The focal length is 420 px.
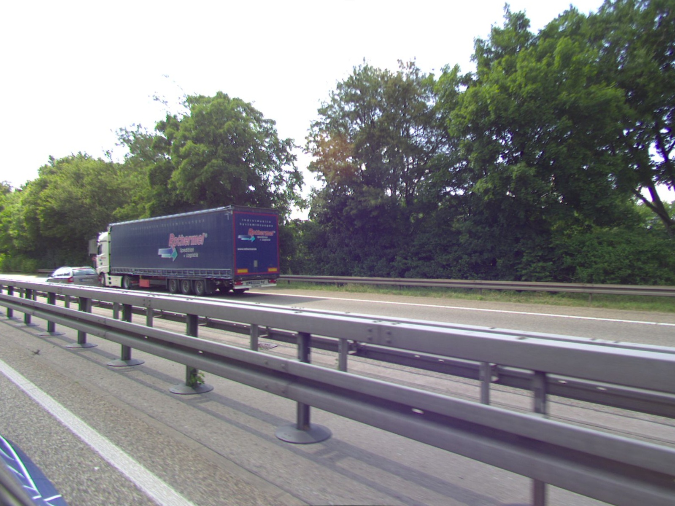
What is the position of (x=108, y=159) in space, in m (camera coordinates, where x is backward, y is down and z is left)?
(-47.96, -10.15, 25.60)

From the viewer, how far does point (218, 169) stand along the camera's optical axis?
29063mm

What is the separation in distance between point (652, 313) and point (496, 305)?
177 inches

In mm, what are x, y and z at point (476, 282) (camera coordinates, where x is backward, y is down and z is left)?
(-16864, 1180, -5630)

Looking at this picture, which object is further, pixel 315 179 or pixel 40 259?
pixel 40 259

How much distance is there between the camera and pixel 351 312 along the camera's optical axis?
13704 millimetres

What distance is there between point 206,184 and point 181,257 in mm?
10840

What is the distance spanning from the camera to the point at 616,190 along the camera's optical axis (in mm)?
15947

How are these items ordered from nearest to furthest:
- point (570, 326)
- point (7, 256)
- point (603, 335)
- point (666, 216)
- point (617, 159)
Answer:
point (603, 335)
point (570, 326)
point (617, 159)
point (666, 216)
point (7, 256)

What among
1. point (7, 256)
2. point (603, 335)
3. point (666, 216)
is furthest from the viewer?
point (7, 256)

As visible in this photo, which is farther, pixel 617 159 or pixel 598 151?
pixel 598 151

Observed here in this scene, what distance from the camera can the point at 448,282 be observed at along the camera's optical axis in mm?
17734

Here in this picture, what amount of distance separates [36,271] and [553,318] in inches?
2580

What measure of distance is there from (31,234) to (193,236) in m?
44.5

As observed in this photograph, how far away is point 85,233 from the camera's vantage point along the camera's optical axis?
4529cm

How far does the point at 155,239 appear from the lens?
23171 millimetres

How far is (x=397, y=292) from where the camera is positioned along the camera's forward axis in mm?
19406

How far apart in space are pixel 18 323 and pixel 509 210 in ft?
57.0

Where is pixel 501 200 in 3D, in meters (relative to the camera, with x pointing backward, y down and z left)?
(-18.39, -2.28, -7.27)

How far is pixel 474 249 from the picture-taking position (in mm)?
20096

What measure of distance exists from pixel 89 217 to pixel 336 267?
32.6 metres

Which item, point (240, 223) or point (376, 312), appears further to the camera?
point (240, 223)

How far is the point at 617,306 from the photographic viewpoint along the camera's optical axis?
1318cm
